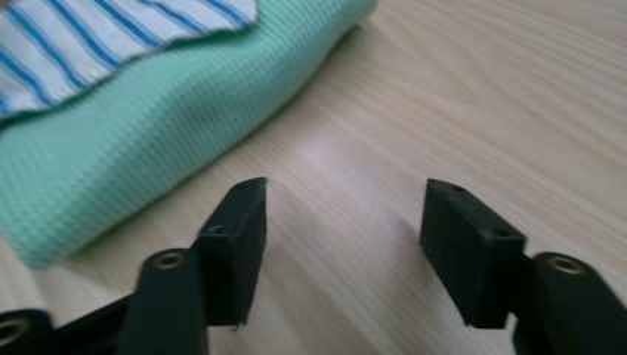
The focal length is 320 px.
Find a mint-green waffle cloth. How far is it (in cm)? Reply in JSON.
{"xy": [96, 154], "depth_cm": 9.6}
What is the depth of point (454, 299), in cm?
7.7
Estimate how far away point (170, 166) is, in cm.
11.3
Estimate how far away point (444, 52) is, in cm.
15.7
